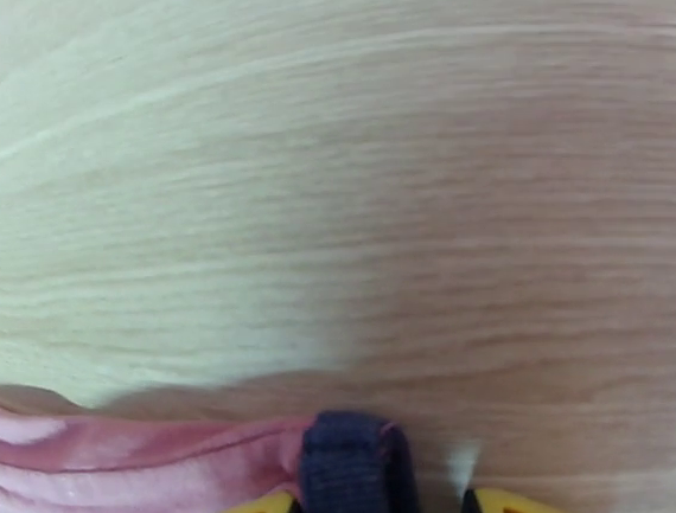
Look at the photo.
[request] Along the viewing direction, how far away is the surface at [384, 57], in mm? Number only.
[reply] 86
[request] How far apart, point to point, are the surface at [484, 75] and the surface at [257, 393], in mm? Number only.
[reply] 78
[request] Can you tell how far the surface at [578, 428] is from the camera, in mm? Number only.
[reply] 81
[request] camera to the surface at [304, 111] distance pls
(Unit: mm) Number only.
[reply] 92
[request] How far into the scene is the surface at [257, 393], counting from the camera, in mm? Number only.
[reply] 104
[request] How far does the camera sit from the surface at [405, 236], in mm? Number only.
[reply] 88
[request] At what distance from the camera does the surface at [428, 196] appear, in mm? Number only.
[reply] 86
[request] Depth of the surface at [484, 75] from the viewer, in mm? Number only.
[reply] 80
